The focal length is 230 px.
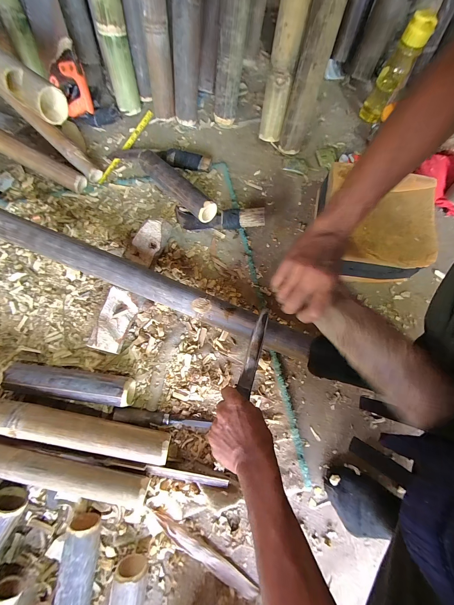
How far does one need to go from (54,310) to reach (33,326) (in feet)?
0.184

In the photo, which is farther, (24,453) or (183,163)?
(183,163)

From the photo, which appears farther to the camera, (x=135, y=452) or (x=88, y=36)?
(x=88, y=36)

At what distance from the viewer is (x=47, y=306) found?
548 millimetres

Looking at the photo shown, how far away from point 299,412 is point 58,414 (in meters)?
0.478

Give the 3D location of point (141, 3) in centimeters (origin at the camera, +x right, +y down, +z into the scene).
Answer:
(-19.2, -67.5, 52.6)

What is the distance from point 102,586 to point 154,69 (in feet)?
3.719

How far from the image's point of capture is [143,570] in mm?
404

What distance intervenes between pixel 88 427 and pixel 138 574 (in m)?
0.256

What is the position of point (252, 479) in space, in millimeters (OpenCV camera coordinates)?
(34, 233, 307)

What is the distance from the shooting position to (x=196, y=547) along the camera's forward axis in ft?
1.410

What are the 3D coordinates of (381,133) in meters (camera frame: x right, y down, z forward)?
(0.183, -0.200, 0.277)

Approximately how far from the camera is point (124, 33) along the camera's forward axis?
22.48 inches

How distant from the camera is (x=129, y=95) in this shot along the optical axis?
2.173 feet

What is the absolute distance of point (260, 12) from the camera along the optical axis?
2.296 ft

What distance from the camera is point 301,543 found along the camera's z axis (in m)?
0.258

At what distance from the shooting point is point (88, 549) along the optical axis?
0.394 metres

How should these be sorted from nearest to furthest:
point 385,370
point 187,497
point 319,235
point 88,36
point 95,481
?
point 385,370, point 319,235, point 95,481, point 187,497, point 88,36

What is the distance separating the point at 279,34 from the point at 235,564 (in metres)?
1.079

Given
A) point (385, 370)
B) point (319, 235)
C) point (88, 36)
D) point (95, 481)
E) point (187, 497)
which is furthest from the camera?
point (88, 36)

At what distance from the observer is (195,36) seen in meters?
0.558

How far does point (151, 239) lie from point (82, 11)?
2.035 ft

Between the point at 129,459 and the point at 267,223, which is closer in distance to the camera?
the point at 129,459
